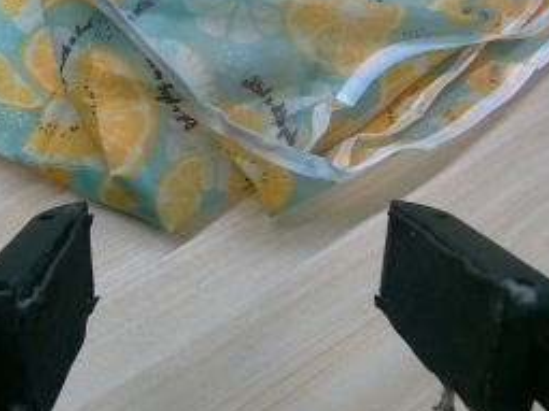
Looking at the spot at 7,18 and the spot at 106,242, what sits nearer the lens is the spot at 106,242.
The distance from the camera to the spot at 106,132 is 6.4 inches.
The estimated depth of the spot at 502,257 from the camera is 3.2 inches.
Measured point to point, the spot at 173,149 and the spot at 7,18 are 4.7 inches apart.
Measured in 3D, the distance from the spot at 162,272 to the spot at 106,132 is 2.2 inches.
Seen from the camera, the spot at 240,61 lies at a depth of 6.5 inches.
The distance between the lens and the spot at 173,149 is 6.7 inches.
The distance from the camera to the spot at 162,272 is 6.8 inches.
